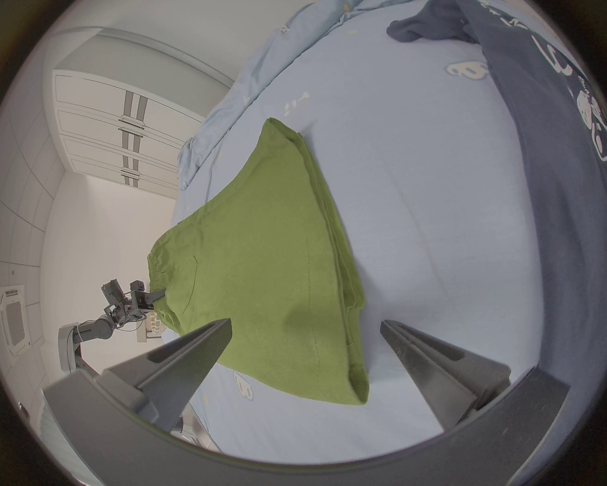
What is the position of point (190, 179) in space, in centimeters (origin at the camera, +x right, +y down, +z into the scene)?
(-56.0, -31.3, 68.5)

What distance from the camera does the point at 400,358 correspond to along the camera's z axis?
0.213 ft

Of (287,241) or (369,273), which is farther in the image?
(287,241)

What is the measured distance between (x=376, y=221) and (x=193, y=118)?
1395 millimetres

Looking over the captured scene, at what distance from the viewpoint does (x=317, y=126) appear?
6.34 inches

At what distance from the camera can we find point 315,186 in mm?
137

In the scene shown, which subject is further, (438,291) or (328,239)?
(328,239)

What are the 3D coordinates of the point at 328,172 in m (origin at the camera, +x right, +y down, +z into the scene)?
(0.022, -0.063, 0.140)

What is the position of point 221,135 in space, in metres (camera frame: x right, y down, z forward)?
(-0.282, -0.369, 0.466)

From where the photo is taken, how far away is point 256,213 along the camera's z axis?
17.4 cm

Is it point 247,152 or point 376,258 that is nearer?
point 376,258

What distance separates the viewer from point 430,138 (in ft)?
0.28

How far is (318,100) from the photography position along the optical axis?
17.2 cm

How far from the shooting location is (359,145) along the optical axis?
0.12 m

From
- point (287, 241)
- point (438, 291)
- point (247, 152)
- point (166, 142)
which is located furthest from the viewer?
point (166, 142)

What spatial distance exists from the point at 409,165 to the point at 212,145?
2.201 ft

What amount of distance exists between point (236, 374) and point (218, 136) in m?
0.67

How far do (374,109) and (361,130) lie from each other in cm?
2.7

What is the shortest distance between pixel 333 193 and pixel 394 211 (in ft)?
0.17

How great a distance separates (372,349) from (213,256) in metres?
0.23

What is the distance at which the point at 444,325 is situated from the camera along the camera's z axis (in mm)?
66

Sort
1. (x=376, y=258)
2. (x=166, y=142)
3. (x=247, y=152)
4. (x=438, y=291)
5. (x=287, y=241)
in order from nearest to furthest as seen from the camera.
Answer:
(x=438, y=291) < (x=376, y=258) < (x=287, y=241) < (x=247, y=152) < (x=166, y=142)

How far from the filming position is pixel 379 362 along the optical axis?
8.3 cm
